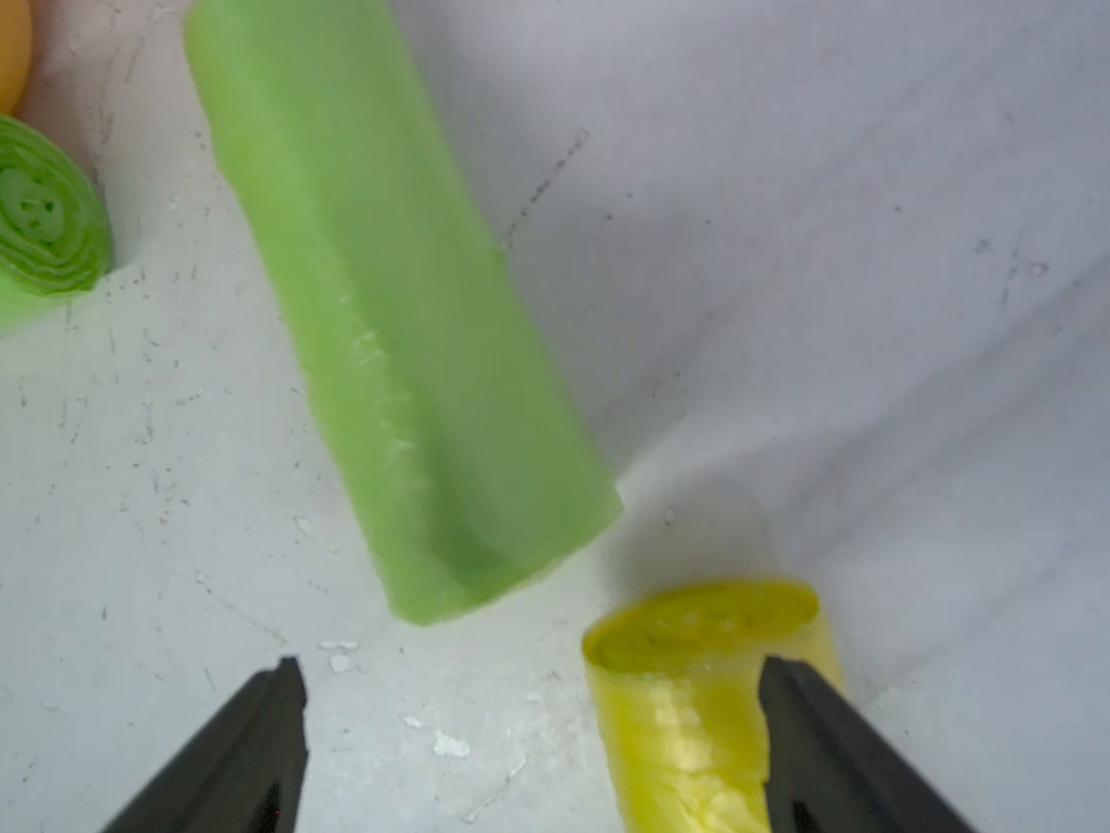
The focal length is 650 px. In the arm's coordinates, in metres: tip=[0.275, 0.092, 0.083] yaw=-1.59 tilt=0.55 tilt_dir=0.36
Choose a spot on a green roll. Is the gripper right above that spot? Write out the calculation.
Green roll: at (393, 291)
Going straight down, the gripper lands at: (591, 563)
Gap right in the image ≈ -0.035 m
Gap up in the image ≈ 0.061 m
Image right, in the arm's axes = (cos(yaw), sin(yaw)) = (cos(-1.59), sin(-1.59)) = (-0.019, -1.000)
Image up, in the arm's axes = (-sin(yaw), cos(yaw)) = (1.000, -0.019)
Move = gap right × image right + gap up × image up = -0.035 × (-0.019, -1.000) + 0.061 × (1.000, -0.019) = (0.062, 0.034) m
New position = tip + move = (0.275, 0.092) + (0.062, 0.034) = (0.337, 0.126) m
Length of the move = √(0.062² + 0.034²) = 0.071 m
Lined up (within 0.02 m)? 0.071 ≥ 0.02, so no
